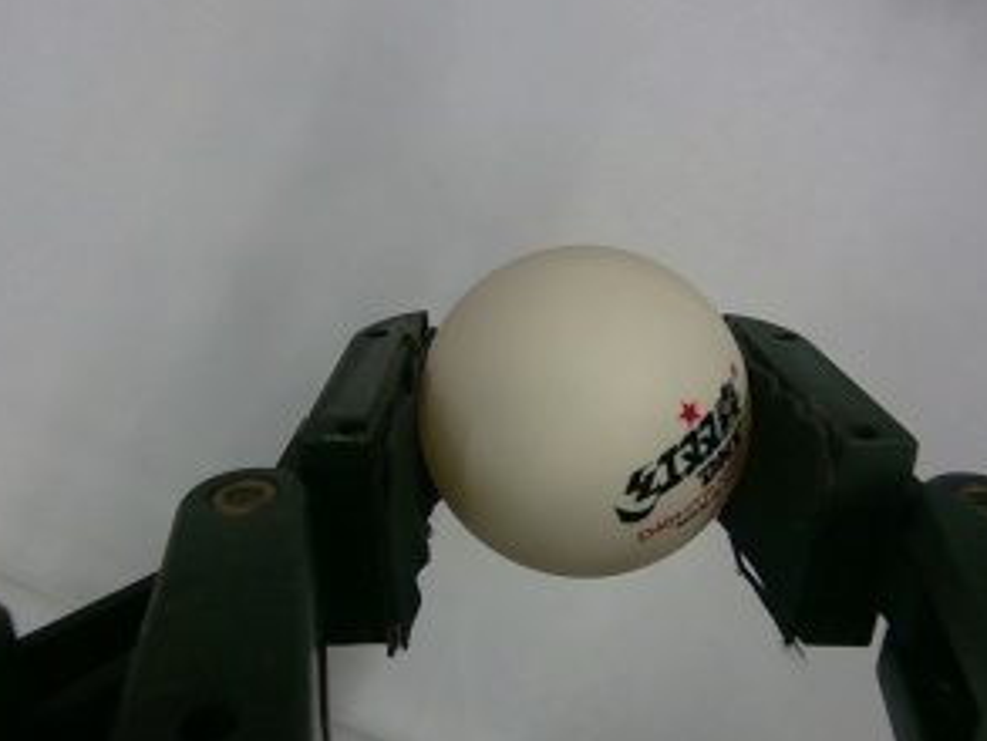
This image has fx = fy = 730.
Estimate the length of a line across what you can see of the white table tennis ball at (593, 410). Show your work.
True size ≈ 3.9 cm
Edges: (419, 410), (746, 410)
Apparent size = 746 - 419 = 327 px
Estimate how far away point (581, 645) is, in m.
0.236
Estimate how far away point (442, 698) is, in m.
0.234
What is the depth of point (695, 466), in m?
0.082
